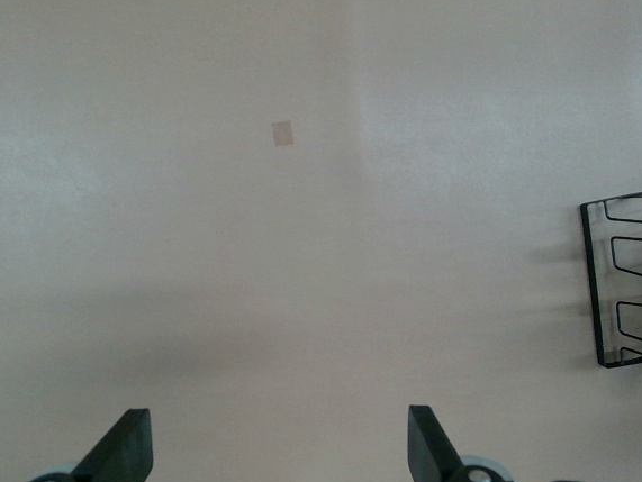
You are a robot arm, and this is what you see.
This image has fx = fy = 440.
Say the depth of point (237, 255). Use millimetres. Looks like 566 mm.
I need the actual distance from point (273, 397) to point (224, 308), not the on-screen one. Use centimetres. My estimate is 13.8 cm.
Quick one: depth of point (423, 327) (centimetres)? Approximately 58.4 cm.
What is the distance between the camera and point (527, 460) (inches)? Its depth is about 23.7 in.
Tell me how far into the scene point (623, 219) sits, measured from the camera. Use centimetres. I'd say 58.6 cm.
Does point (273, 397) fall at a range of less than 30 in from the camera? yes
